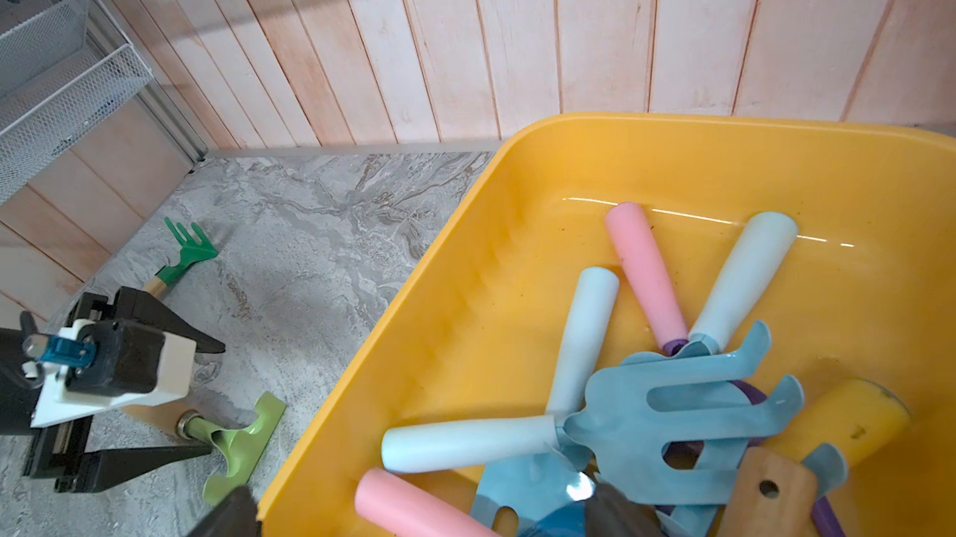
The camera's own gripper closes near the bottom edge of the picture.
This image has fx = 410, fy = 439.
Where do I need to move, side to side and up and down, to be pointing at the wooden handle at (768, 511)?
right by 13.0cm, then down by 5.6cm
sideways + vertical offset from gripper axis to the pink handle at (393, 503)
left by 1.8cm, then down by 11.3cm
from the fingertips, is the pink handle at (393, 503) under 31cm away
yes
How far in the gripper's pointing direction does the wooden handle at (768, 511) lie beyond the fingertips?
4.0cm
